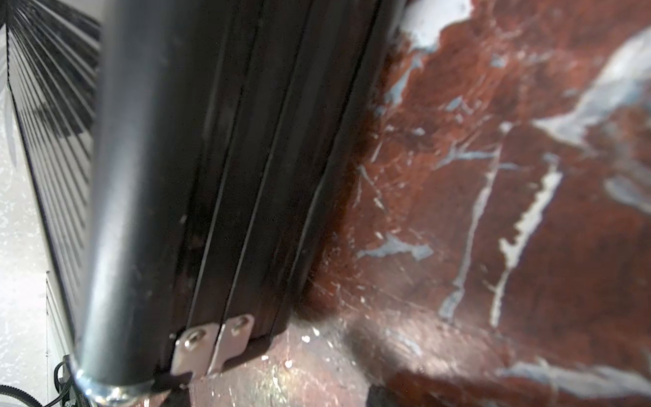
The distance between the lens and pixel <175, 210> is 59 mm.
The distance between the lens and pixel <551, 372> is 74 mm.
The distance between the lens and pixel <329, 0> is 65 mm.
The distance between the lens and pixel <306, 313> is 116 mm.
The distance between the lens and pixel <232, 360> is 92 mm.
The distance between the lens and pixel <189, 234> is 64 mm.
